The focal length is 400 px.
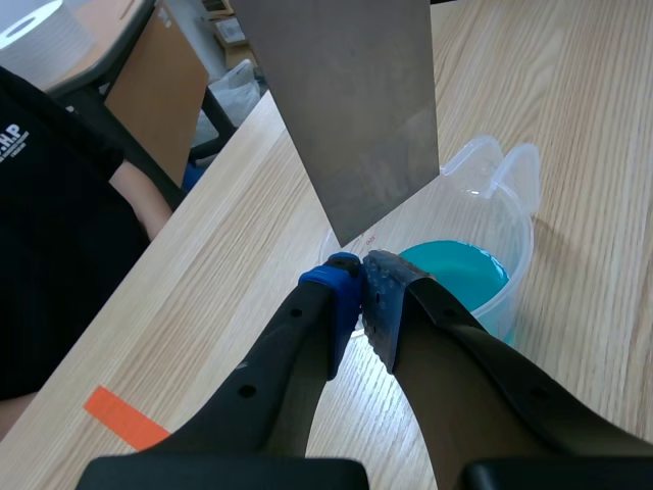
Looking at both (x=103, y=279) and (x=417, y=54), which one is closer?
(x=417, y=54)

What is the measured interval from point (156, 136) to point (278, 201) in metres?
0.937

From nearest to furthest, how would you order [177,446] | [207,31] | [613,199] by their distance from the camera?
[177,446]
[613,199]
[207,31]

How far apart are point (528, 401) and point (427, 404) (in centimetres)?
3.3

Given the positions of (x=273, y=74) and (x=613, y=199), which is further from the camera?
(x=613, y=199)

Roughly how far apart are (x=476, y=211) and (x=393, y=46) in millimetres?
131

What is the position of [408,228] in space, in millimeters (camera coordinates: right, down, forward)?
(46, -15, 235)

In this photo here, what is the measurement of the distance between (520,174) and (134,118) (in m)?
1.100

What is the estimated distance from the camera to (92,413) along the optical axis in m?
0.306

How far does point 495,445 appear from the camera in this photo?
67mm

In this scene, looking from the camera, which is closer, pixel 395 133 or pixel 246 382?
pixel 246 382

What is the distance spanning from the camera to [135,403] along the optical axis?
29.7cm

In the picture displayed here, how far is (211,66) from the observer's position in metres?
1.974

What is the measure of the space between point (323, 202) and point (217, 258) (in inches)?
10.29

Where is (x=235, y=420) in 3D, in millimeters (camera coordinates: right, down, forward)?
(-14, 25, 61)

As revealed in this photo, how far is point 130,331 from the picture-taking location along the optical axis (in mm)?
344

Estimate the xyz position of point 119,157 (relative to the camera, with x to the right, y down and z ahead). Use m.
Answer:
(-0.341, -0.155, 0.649)

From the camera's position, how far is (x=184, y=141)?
4.221 feet

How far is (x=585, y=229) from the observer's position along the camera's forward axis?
0.246 metres

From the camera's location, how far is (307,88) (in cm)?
8.9

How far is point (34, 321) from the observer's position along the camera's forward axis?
0.466 metres

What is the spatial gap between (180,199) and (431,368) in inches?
49.23

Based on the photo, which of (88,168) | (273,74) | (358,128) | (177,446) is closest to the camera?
(177,446)
